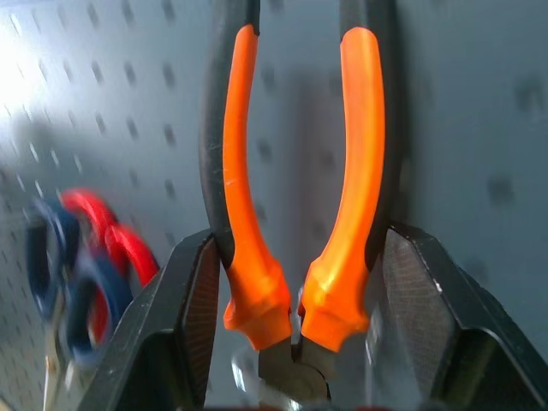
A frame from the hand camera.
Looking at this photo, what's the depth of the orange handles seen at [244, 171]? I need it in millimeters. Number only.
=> 86
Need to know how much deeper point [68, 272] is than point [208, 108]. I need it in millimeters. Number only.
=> 104
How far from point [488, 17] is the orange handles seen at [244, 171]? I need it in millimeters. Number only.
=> 71
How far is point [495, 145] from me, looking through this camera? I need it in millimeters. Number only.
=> 87
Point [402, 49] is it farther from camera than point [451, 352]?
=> yes
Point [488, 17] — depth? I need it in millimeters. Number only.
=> 82
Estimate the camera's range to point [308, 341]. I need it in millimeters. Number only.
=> 91
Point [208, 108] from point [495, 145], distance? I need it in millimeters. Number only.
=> 74
